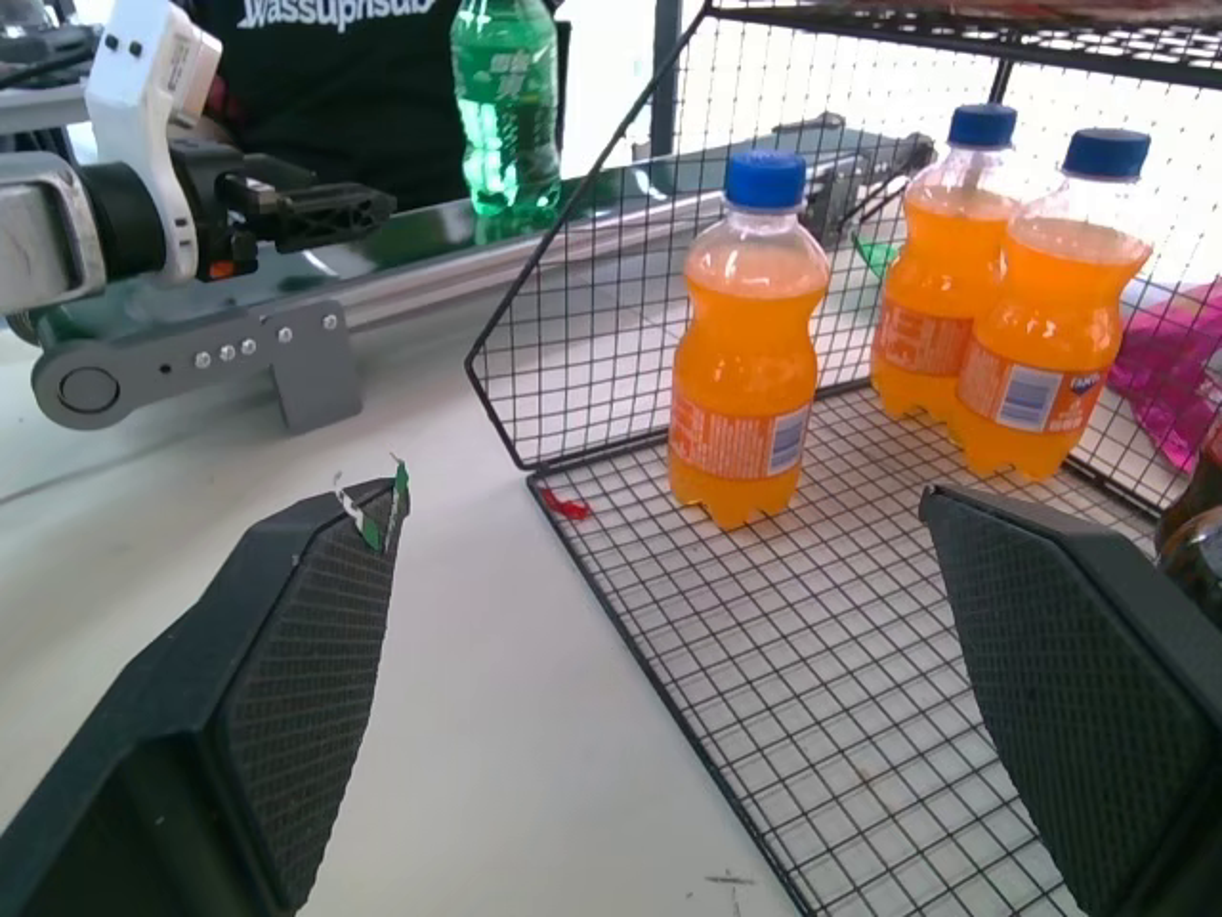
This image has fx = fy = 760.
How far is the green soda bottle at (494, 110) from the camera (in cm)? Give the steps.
Physical span ≈ 6.2 cm
Edge pixels: (459, 112), (557, 108)
Span in pixels = √((557 − 459)² + (112 − 108)²) = 98 px
Depth = focal length × physical span / span in pixels = 760 × 6.2 / 98 = 48.1 cm
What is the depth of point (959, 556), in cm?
9.2
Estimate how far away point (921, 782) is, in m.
0.241
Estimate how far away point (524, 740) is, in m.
0.253
